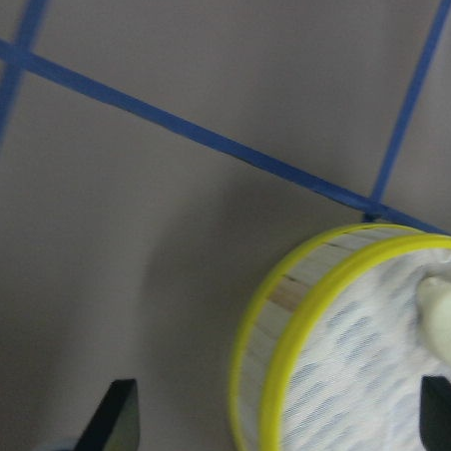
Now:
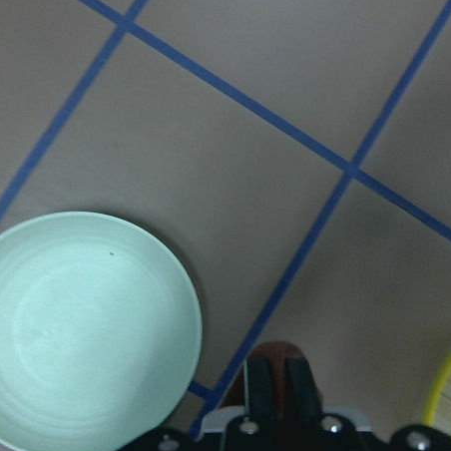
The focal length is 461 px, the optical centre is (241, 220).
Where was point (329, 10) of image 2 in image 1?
out of view
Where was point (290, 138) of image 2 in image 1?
out of view
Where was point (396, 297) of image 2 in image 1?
[150, 251]
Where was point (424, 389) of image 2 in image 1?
[219, 367]
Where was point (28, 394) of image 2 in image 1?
out of view
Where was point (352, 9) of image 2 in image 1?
out of view
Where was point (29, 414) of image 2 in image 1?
out of view
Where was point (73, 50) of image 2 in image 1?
out of view
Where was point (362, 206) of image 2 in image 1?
[61, 119]
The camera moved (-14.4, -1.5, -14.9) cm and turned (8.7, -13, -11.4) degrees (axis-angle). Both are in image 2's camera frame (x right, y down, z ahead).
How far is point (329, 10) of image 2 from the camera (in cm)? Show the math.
Match in image 1: out of view, so can't triangulate
Depth by eye ≈ 43.1 cm
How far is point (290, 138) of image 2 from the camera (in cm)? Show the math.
Match in image 1: out of view, so can't triangulate
Depth by eye ≈ 42.4 cm
